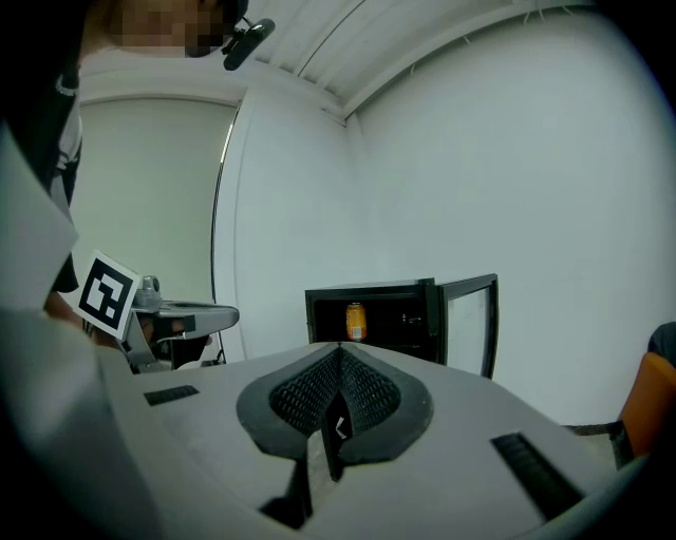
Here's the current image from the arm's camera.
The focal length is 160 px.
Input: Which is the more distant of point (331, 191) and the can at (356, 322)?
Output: Point (331, 191)
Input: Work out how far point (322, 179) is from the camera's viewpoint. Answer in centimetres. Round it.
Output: About 112 cm
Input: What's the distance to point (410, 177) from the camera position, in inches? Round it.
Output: About 40 in
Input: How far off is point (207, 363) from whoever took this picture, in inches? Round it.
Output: About 27 in
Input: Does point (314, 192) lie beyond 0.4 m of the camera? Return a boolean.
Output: True
